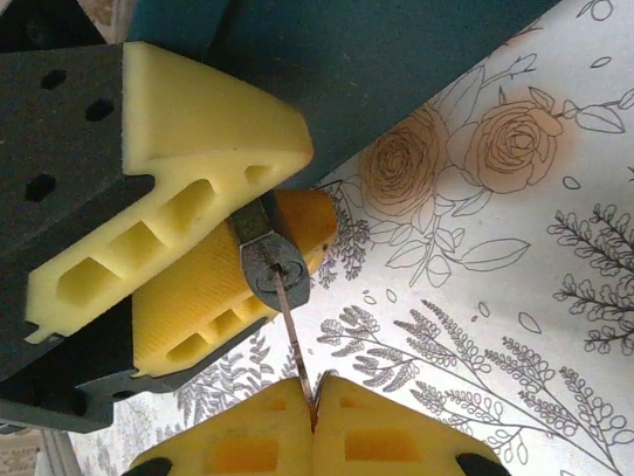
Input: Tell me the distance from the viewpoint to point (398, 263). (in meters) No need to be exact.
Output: Roughly 0.16 meters.
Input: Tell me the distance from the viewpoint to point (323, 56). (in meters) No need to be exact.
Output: Roughly 0.10 meters.
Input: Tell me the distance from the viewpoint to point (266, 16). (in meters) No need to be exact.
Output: Roughly 0.09 meters.
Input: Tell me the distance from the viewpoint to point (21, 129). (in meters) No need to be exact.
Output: Roughly 0.08 meters.
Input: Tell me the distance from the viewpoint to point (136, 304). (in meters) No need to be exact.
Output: Roughly 0.11 meters.
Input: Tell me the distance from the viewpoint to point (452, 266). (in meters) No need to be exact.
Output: Roughly 0.14 meters.
